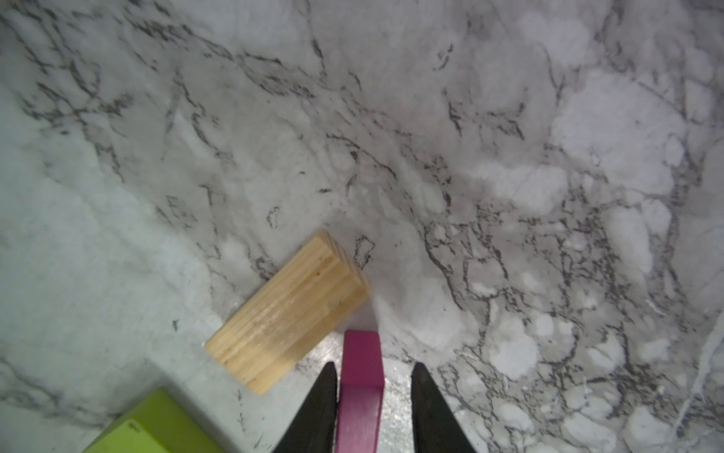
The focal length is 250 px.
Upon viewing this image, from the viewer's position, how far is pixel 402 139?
0.097 meters

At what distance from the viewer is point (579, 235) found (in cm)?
10.8

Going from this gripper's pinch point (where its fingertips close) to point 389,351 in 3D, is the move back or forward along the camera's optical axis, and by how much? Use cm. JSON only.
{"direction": "forward", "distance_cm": 2.0}

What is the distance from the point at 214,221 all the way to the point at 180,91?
45 millimetres

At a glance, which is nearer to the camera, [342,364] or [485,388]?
[342,364]

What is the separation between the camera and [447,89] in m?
0.095

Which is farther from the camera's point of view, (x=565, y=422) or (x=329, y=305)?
(x=565, y=422)

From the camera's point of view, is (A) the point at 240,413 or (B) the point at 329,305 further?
(A) the point at 240,413

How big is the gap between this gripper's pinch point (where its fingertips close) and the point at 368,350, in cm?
1.0

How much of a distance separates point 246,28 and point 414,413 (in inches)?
5.27

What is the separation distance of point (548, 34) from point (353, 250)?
0.105m

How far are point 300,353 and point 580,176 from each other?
0.130 meters

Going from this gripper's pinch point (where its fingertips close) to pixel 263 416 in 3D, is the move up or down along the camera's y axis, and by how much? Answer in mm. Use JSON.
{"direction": "down", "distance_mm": 29}

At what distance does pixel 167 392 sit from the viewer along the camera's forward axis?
4.45 inches

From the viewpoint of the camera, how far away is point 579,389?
0.402 ft

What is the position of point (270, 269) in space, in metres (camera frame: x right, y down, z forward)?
(-0.042, 0.014, 0.105)

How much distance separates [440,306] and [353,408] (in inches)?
2.02

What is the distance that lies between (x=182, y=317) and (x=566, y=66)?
179 millimetres

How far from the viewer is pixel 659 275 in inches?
4.45

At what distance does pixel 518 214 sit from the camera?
0.105m

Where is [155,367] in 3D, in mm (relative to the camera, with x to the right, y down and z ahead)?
(-96, 55, 111)

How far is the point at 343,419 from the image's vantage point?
0.084m

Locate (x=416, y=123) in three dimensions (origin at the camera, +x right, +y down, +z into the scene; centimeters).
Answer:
(1.7, -3.9, 9.6)

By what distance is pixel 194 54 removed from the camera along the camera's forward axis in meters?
0.089

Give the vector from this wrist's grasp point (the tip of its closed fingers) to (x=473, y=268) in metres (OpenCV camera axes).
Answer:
(0.044, -0.036, 0.014)
